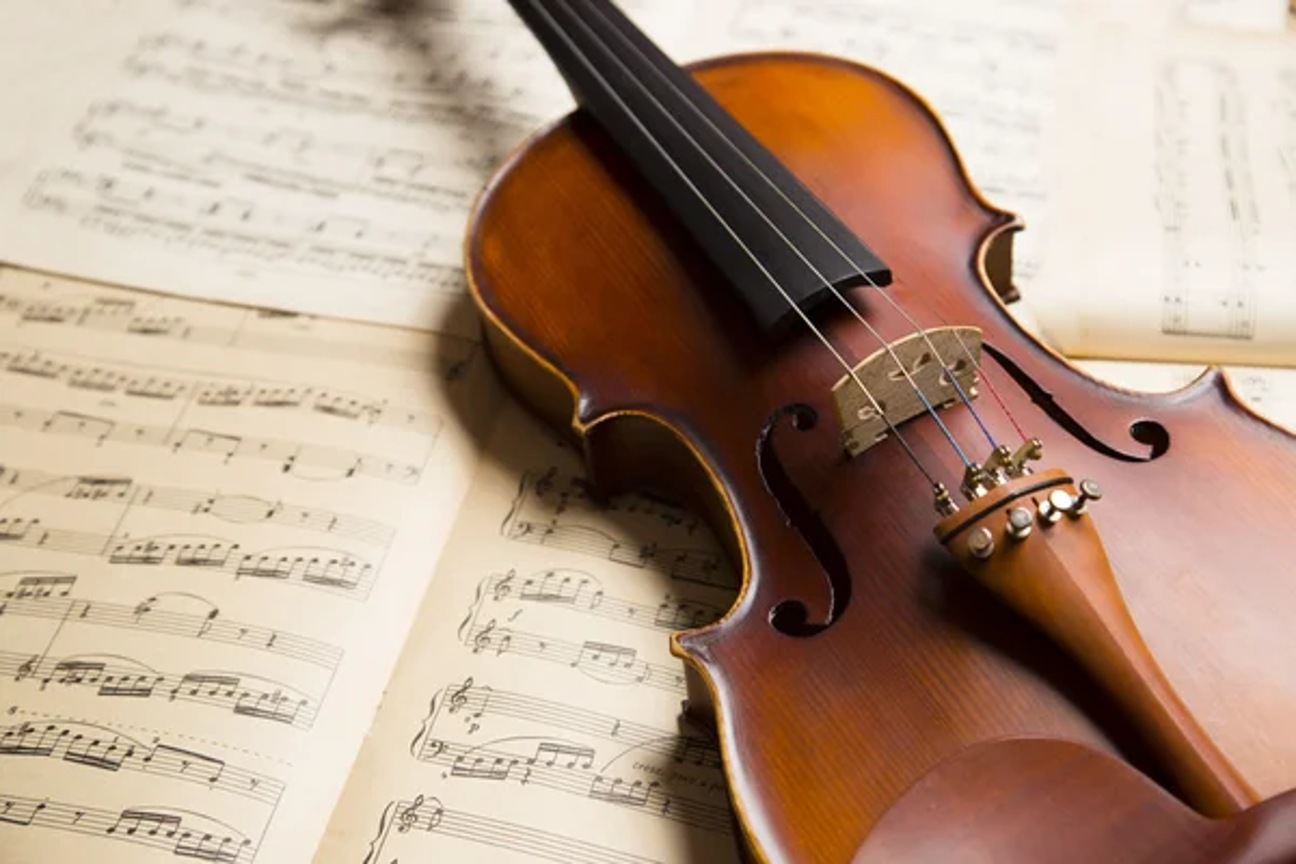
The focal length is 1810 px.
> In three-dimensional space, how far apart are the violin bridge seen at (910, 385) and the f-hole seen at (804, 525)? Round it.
5 centimeters.
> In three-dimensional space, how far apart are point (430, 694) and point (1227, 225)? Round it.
30 centimeters.
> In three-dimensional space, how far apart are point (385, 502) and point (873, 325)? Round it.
17 centimeters.
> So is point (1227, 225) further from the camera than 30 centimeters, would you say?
Yes.
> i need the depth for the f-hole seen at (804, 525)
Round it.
47 centimeters.
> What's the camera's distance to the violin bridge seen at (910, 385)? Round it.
46 centimeters.
